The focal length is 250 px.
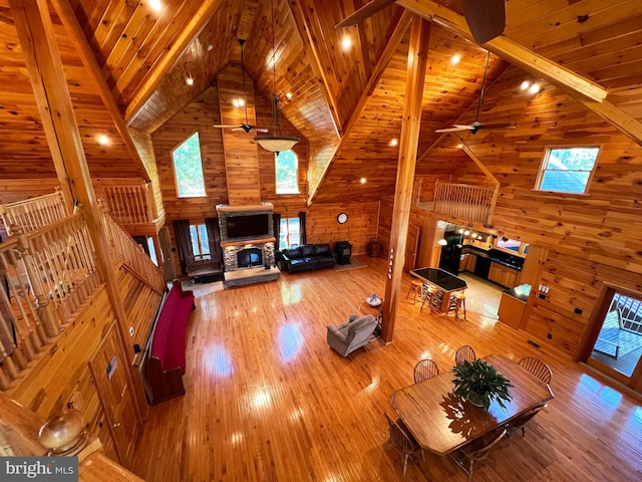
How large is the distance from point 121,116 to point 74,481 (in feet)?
18.8

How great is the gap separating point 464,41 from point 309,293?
656 centimetres

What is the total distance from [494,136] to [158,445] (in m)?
8.54

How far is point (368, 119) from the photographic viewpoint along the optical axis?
19.3 ft

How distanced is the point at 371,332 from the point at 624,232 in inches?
182

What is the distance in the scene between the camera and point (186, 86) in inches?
226

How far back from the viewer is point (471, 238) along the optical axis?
28.9 feet

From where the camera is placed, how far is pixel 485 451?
9.86 feet

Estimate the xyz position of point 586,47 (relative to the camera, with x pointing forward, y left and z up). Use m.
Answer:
(2.90, -3.06, 2.23)

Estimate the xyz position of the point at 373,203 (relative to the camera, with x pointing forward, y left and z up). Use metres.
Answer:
(10.49, -2.20, 1.57)

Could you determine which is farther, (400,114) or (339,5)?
(400,114)

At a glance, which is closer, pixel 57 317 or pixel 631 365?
pixel 57 317

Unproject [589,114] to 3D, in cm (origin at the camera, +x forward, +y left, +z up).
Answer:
(439, -469, 220)

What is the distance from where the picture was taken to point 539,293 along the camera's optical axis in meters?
5.51

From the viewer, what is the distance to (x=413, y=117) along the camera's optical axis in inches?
164

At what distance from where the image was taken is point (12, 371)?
5.68 ft

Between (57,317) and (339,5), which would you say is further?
(339,5)

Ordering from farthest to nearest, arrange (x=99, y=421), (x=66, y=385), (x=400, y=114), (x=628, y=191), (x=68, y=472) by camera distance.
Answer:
(x=400, y=114), (x=628, y=191), (x=99, y=421), (x=66, y=385), (x=68, y=472)

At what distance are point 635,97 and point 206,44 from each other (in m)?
6.49

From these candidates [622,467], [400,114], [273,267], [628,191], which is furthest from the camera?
[273,267]

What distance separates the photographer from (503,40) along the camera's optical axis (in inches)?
123

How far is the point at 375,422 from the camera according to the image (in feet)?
12.3

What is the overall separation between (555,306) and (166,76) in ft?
29.1
